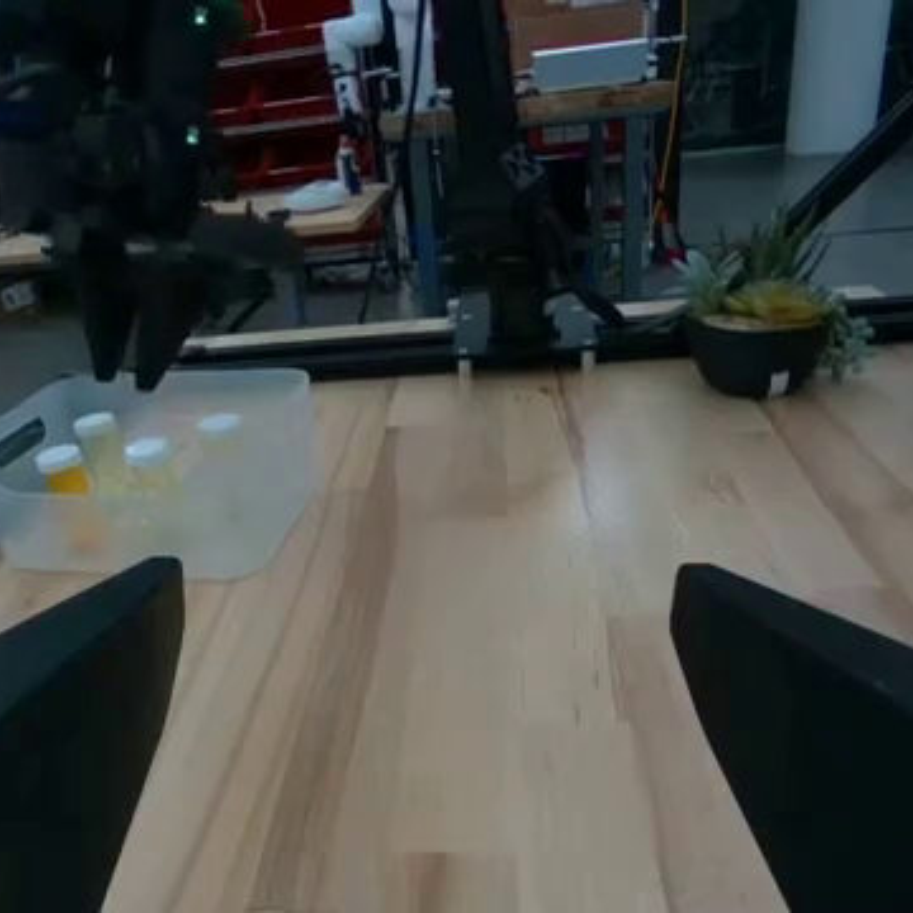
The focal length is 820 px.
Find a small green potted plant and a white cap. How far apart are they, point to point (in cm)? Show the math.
Small green potted plant: at (774, 328), depth ≈ 58.4 cm
White cap: at (57, 457), depth ≈ 49.8 cm
Offset in the image plane ≈ 48.8 cm
Depth offset = 58.4 − 49.8 = 8.6 cm
Total distance = √(offset in the image plane² + depth offset²) = √(48.8² + 8.6²) = 49.6 cm
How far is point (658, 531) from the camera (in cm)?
46.5
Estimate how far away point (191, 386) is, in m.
0.581
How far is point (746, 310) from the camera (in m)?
0.602
